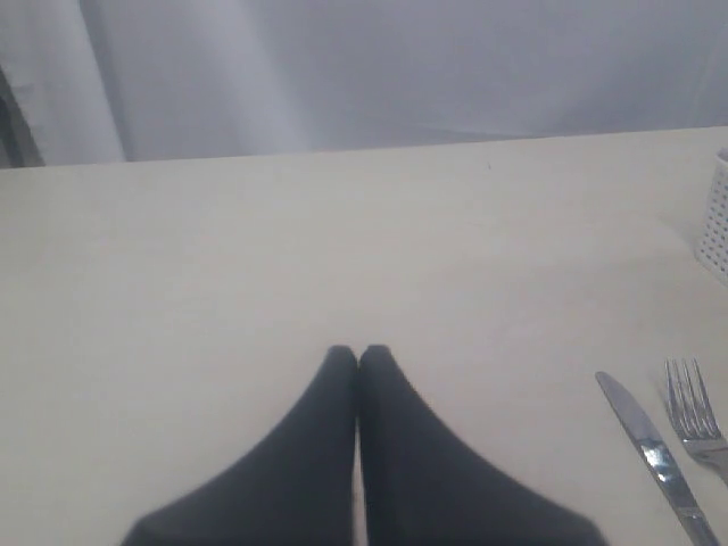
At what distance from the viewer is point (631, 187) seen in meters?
0.591

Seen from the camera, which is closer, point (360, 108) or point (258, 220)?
point (258, 220)

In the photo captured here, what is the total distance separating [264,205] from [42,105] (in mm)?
363

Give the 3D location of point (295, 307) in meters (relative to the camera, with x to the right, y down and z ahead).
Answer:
(-0.052, 0.047, 0.435)

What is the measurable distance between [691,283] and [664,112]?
17.93 inches

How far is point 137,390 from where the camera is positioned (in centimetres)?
36.8

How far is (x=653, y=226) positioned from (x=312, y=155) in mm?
381

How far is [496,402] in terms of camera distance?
1.147 ft

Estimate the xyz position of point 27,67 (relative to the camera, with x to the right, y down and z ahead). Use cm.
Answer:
(-40.7, -22.0, 69.0)

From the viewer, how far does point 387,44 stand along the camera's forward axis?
2.356 ft

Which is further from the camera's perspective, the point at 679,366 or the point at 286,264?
the point at 286,264

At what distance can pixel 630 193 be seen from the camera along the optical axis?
1.897ft

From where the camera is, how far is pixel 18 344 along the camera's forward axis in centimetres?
40.9

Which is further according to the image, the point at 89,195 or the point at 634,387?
the point at 89,195

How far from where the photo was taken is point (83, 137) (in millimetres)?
749

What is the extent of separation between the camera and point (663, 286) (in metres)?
0.445

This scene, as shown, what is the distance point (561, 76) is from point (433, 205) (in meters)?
0.334
